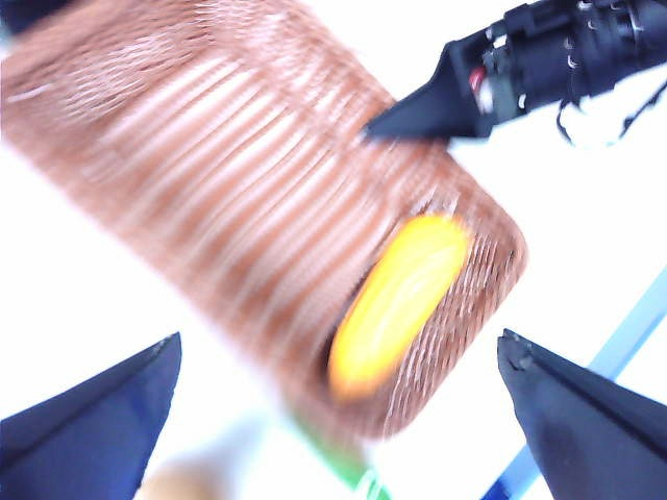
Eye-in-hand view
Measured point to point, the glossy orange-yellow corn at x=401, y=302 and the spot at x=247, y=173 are 14.6 cm apart.
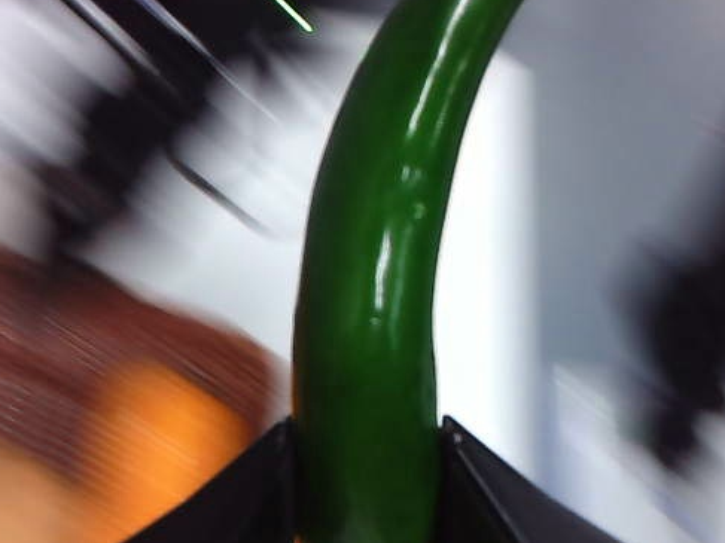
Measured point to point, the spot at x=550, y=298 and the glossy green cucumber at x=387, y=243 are 43.7 cm apart.
